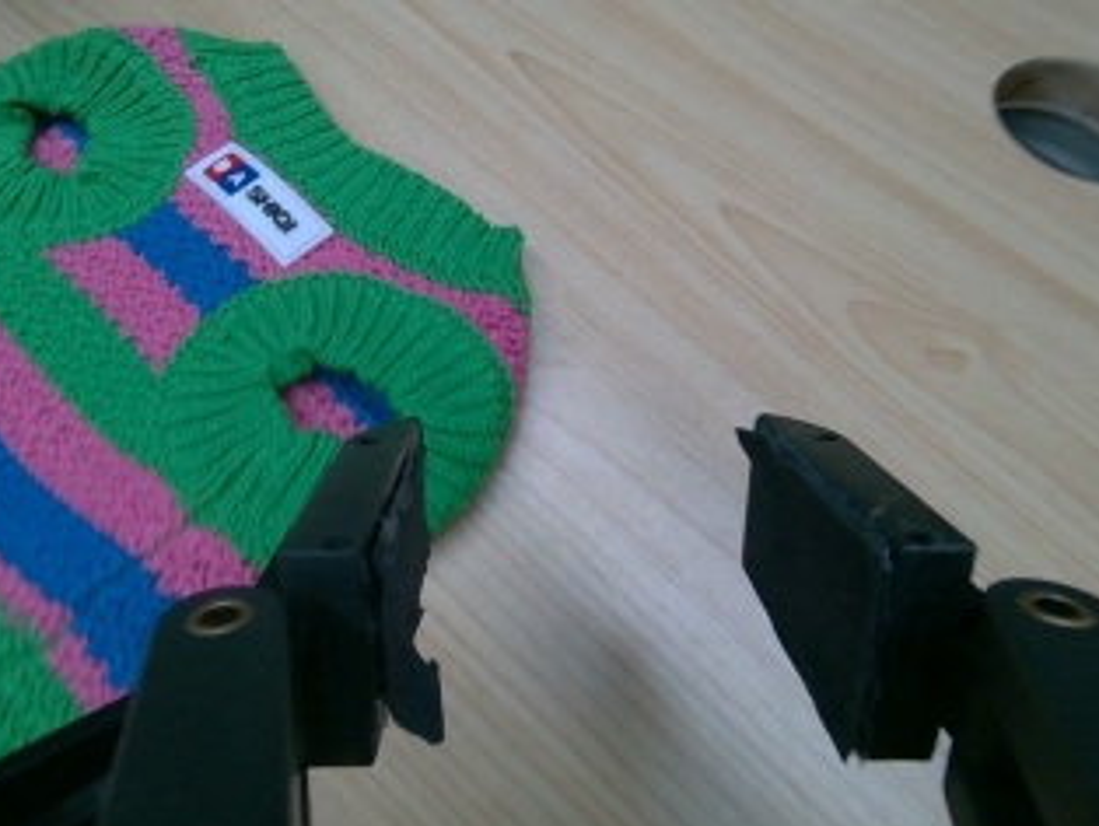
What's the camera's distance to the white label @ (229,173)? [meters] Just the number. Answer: 0.175
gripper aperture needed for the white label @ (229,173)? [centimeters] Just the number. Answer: 1.3
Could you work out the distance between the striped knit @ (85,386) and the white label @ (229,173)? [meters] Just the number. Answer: 0.059
